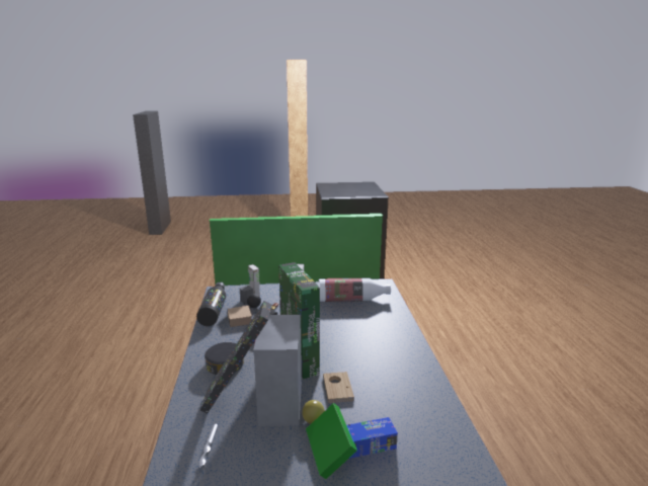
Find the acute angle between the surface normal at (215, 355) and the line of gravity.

2 deg

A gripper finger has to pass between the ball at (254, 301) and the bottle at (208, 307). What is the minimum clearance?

6.1 cm

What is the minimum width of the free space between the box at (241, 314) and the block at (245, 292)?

5.4 cm

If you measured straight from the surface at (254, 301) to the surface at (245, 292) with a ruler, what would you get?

4.9 cm

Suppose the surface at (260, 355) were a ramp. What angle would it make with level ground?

90 deg

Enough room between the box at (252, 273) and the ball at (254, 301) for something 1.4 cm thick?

yep

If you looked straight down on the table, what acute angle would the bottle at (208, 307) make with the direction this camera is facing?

1 deg

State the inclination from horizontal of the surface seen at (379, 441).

89 deg

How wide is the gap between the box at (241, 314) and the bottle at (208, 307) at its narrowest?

1.4 cm

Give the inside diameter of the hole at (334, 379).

2.6 cm

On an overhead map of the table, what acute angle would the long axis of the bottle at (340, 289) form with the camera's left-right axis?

2 deg

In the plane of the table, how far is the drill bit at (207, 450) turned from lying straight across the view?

88 deg

